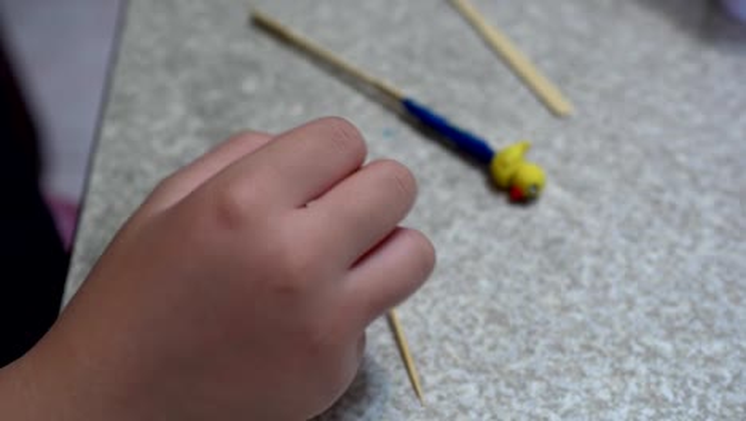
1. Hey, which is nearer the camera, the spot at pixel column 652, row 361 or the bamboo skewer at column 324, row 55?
The spot at pixel column 652, row 361
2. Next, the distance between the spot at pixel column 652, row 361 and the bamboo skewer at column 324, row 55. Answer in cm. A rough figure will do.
20 cm
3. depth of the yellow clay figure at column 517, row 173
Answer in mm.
416 mm
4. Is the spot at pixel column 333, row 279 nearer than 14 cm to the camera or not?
No
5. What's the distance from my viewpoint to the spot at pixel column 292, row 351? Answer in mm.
318 mm
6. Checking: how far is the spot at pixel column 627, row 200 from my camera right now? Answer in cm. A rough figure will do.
42 cm
